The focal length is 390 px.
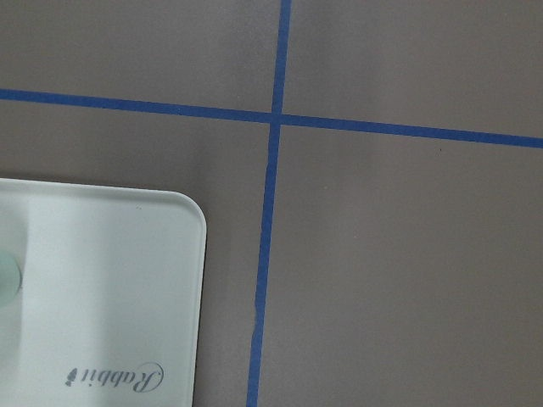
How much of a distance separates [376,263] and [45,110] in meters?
0.346

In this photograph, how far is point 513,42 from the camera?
0.389 metres

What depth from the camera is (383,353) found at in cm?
37.4

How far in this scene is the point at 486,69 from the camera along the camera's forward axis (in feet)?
1.269

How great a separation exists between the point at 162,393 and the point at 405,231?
27.5cm

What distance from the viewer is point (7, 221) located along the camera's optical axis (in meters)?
0.361

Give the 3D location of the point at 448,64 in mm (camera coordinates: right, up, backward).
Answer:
(174, 136, -385)

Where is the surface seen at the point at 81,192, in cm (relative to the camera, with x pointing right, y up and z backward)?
(-17.7, 0.9, -36.3)

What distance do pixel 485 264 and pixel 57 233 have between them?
40.9 centimetres

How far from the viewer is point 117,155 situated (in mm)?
370

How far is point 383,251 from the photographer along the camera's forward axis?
37.7 cm

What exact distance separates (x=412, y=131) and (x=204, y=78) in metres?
0.208

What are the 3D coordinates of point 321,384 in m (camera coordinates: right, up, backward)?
(0.047, -0.173, -0.371)

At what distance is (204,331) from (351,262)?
154 mm

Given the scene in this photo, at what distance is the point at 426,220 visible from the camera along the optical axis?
0.380 m

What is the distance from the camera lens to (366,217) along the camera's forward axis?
0.378m

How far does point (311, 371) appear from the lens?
0.371m

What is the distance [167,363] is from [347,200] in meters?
0.227
